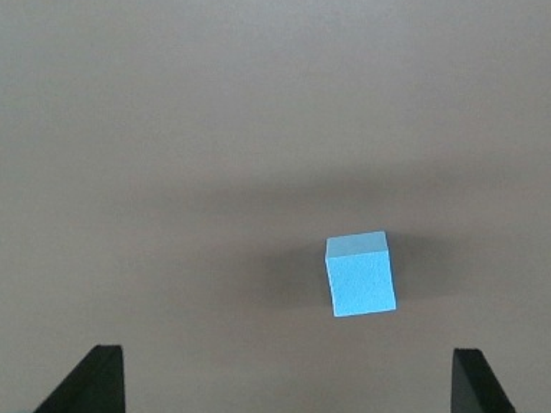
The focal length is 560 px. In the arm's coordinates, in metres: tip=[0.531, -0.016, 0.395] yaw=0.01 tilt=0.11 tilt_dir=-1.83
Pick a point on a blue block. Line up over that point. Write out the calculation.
Blue block: pixel (361, 275)
Spot straight below the gripper: (326, 133)
Gap right in the image: about 0.032 m
Gap up in the image: about -0.124 m
Image right, in the arm's axes = (cos(yaw), sin(yaw)) = (cos(0.01), sin(0.01)) = (1.000, 0.010)
Image up, in the arm's axes = (-sin(yaw), cos(yaw)) = (-0.010, 1.000)
Move = gap right * image right + gap up * image up = 0.032 * (1.000, 0.010) + (-0.124) * (-0.010, 1.000) = (0.033, -0.124) m
New position = tip + move = (0.531, -0.016) + (0.033, -0.124) = (0.564, -0.140) m
Distance to move = sqrt(0.033^2 + (-0.124)^2) = 0.128 m
Lined up already (within 0.02 m)? 0.128 >= 0.02, so no
